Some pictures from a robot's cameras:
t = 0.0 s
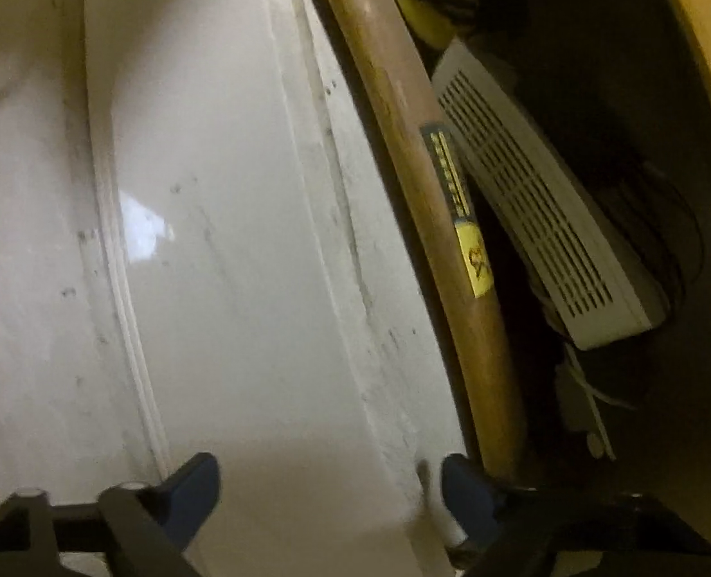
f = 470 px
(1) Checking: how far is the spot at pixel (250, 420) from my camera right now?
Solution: Roughly 170 millimetres.
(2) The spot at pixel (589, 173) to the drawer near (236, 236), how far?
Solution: Best guess: 145 millimetres.
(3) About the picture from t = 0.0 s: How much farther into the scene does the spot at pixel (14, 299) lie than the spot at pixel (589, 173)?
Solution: I'd say 36 millimetres.
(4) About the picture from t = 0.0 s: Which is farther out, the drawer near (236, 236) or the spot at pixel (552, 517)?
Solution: The drawer near (236, 236).
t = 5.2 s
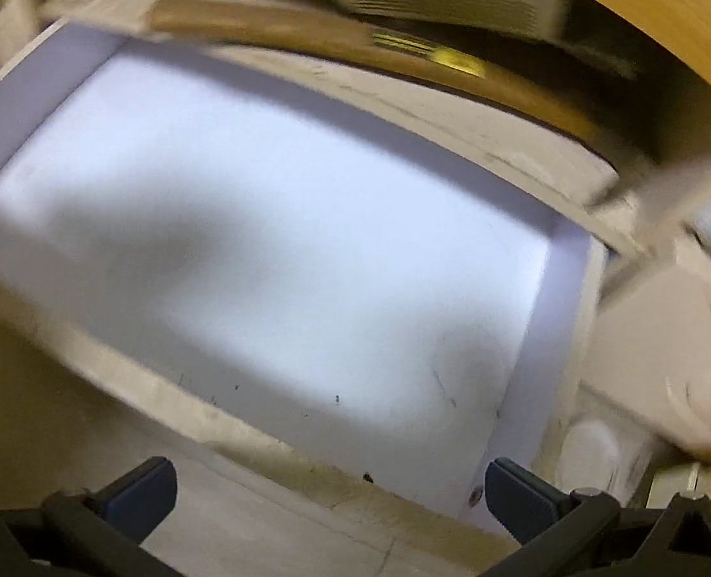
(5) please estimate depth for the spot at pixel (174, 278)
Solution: 277 millimetres from the camera.
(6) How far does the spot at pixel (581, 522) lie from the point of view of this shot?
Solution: It's roughly 72 millimetres from the lens.
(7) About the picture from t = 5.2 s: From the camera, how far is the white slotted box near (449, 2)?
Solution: The white slotted box near (449, 2) sits about 248 millimetres away.
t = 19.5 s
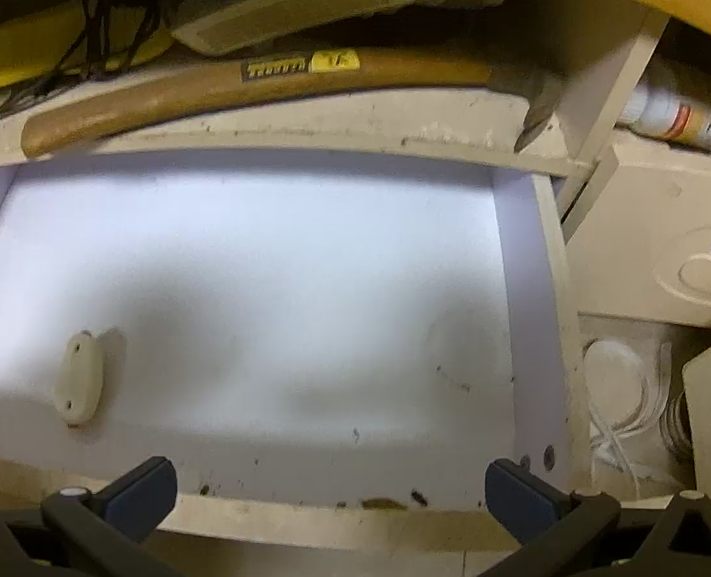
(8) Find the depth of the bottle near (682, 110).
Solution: I'd estimate 234 millimetres.
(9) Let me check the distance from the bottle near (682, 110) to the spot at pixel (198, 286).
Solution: The distance is about 330 millimetres.
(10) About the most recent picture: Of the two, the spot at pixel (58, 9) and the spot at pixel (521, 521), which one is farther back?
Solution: It would be the spot at pixel (58, 9).
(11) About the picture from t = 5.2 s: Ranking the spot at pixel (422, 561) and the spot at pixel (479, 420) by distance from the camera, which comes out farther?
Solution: I think the spot at pixel (422, 561).
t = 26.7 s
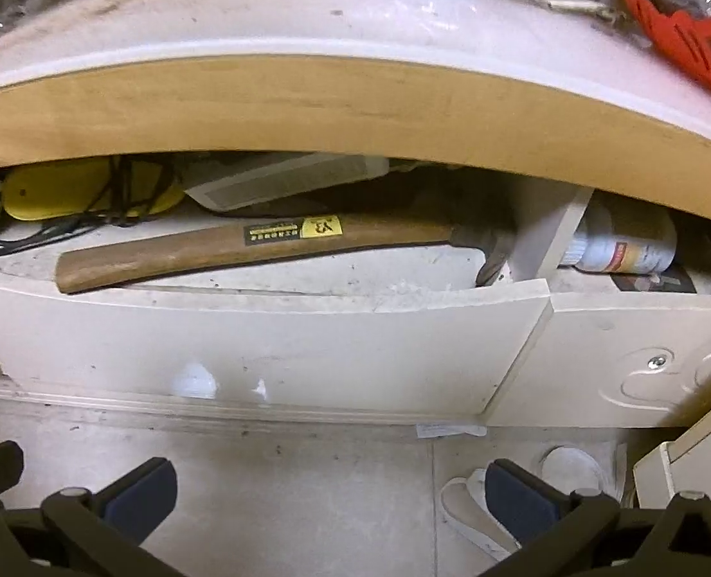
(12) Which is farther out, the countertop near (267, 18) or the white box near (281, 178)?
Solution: The white box is more distant.
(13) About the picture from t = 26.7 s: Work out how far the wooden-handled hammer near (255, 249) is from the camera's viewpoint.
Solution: About 252 millimetres from the camera.
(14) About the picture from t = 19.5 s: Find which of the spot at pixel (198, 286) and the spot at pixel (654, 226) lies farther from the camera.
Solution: The spot at pixel (198, 286) is the farther one.
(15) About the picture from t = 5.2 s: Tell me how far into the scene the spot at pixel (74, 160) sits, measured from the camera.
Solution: It's about 301 millimetres away.
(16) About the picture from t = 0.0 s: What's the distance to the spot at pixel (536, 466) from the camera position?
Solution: The depth is 198 millimetres.
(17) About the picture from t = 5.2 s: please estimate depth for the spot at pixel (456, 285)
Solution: Its depth is about 311 millimetres.
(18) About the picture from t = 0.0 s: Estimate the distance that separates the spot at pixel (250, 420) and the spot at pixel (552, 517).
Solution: It comes to 122 millimetres.
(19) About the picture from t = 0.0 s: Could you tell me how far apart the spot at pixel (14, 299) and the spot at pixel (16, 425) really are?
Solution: Around 70 millimetres.
